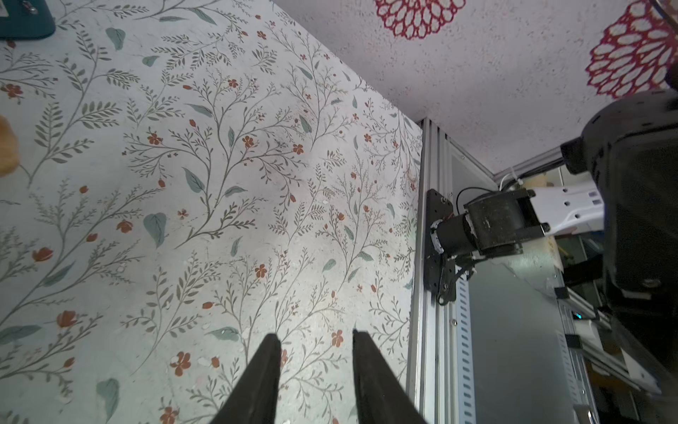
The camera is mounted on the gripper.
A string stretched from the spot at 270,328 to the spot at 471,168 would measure 63 cm.
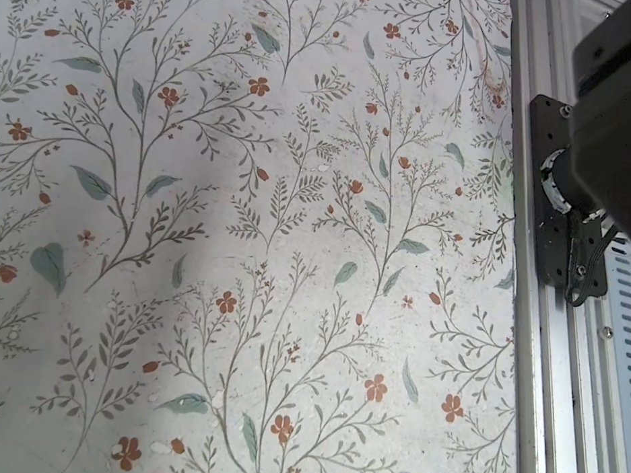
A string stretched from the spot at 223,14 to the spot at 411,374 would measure 32 cm.
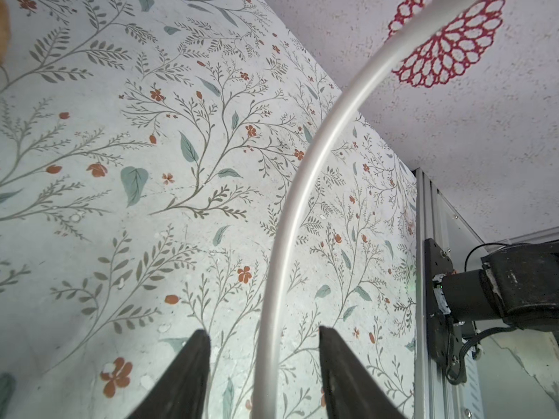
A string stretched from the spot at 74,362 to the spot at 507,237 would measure 84 cm.
